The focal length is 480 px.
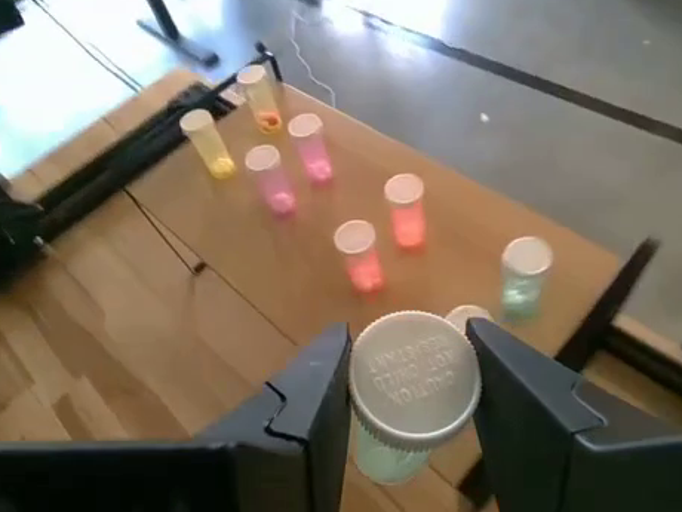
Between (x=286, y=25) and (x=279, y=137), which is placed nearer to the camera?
(x=279, y=137)

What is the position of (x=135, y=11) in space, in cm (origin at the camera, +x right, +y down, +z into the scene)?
(-117.5, -140.4, 280.8)

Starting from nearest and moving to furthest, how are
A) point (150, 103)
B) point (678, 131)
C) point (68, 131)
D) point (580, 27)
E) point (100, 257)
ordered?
1. point (100, 257)
2. point (150, 103)
3. point (678, 131)
4. point (580, 27)
5. point (68, 131)

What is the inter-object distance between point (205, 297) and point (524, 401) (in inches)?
20.82

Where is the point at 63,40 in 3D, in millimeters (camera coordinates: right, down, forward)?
(-1543, -1195, 2740)

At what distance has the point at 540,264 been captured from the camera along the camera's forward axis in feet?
0.89

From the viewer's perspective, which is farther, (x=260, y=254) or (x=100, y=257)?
(x=100, y=257)

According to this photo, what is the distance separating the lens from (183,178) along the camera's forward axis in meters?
0.47

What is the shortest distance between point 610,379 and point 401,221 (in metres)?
0.26

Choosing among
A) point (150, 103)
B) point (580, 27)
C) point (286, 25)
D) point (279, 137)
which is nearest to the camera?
point (279, 137)

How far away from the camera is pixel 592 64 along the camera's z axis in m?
1.85

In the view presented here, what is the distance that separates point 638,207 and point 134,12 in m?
2.80

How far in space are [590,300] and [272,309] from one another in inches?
8.95

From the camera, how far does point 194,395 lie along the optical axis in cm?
49.9

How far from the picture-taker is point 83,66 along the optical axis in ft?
8.40

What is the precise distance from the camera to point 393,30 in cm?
223.3

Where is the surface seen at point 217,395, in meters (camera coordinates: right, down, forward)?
(-0.125, 0.141, 0.494)

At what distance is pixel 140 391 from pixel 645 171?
64.50 inches

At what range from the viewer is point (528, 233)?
35.8cm

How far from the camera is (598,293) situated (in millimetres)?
320

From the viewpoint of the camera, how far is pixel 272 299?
0.37 meters

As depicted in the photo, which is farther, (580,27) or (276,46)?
(276,46)

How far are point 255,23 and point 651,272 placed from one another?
2.18 m
